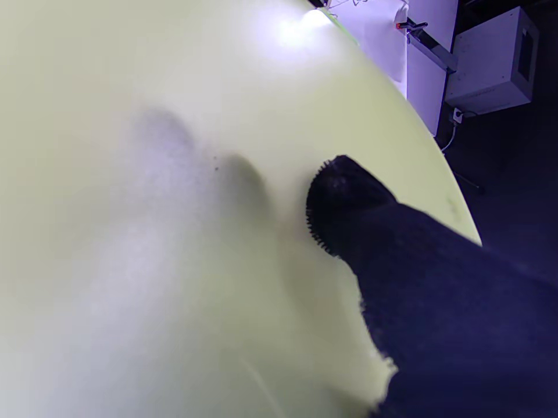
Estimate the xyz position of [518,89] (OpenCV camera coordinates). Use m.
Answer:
(1.270, -0.639, 1.806)

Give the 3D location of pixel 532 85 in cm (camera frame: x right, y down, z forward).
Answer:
(144.0, -70.4, 193.8)

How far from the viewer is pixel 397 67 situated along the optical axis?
1.11m

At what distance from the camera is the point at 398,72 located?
1.11 m

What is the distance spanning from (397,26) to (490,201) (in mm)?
1480

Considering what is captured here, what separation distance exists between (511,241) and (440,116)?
34.58 inches

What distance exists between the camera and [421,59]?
6.306ft

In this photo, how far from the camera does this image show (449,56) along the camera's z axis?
6.627 ft

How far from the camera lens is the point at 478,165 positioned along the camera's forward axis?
2.16 meters

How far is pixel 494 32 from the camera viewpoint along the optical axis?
6.011ft

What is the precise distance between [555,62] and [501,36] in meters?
0.34

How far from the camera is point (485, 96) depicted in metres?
1.94

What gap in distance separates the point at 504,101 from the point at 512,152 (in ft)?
1.07

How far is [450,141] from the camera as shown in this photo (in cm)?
215.3

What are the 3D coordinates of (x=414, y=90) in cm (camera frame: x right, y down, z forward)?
(78.0, -68.9, 193.3)

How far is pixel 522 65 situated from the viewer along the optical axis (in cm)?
179.1
